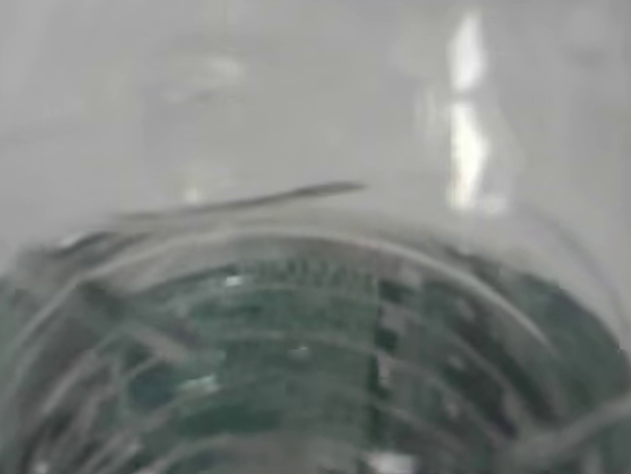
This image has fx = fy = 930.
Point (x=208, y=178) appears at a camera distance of 13 inches.
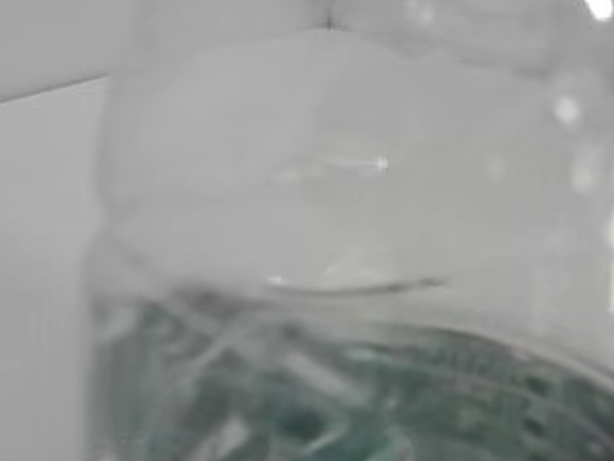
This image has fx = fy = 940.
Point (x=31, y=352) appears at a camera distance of 10 inches.
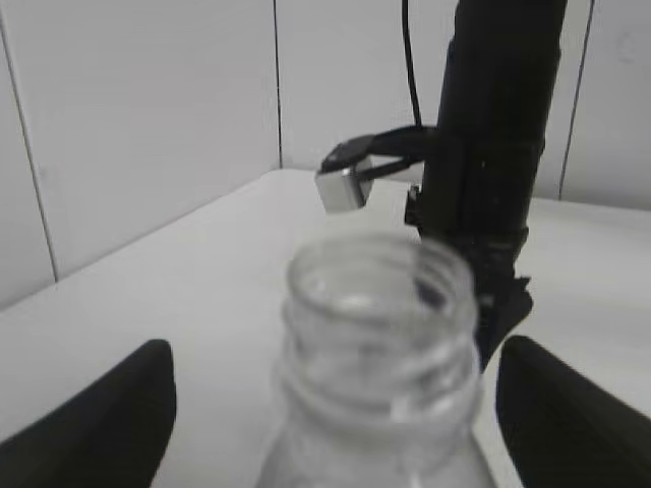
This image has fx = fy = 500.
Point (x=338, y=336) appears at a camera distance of 14 inches.
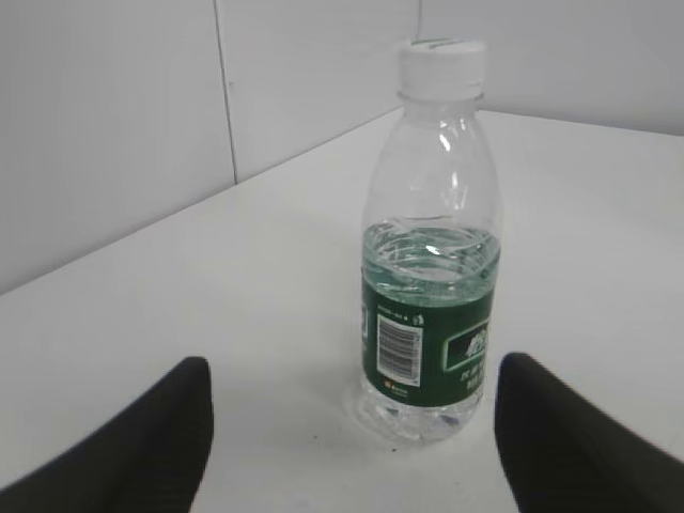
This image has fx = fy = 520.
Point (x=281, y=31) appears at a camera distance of 21 inches.
